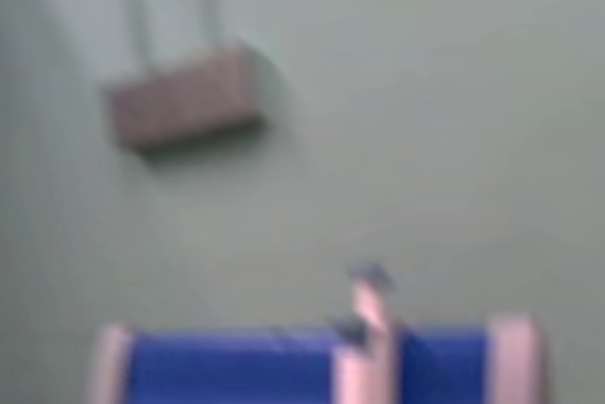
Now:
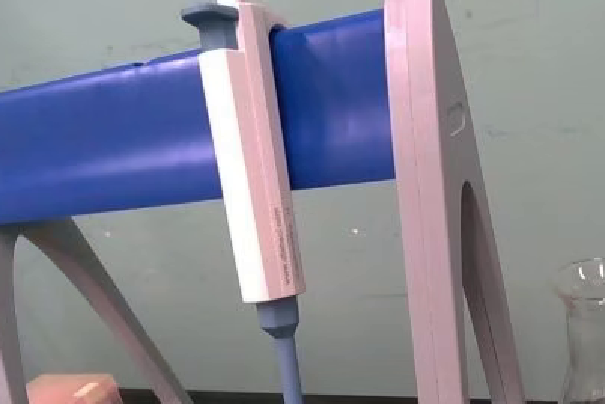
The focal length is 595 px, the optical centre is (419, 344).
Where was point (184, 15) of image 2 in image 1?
[337, 328]
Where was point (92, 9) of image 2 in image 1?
[233, 233]
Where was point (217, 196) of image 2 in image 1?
out of view
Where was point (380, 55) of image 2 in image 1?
[487, 369]
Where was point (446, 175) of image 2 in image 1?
out of view
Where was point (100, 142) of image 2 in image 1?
[238, 391]
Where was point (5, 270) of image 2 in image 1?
out of view
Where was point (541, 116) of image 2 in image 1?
out of view
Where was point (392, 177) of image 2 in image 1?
out of view
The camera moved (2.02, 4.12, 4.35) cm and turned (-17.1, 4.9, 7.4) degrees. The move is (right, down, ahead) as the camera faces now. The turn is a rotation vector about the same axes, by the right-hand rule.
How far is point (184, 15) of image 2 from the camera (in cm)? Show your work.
In image 1: (337, 328)
Lens distortion: small
With the camera's turn undone = (337, 328) rotated by (17.1, -4.9, -7.4) degrees = (265, 157)
Parallax in y = 157 - 15 = 142 px
Pixels from centre = 157 - 344 = -187 px
Depth = (focal length * move down - pixels from centre * move ahead) / parallax = (595 * 4.12 - (-187) * 4.35) / 142 = (2451.4 - (-813.45)) / 142 = 3264.85 / 142 = 23.0 cm
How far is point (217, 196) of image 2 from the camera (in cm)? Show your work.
In image 1: out of view, so can't triangulate
Depth ~ 28.4 cm
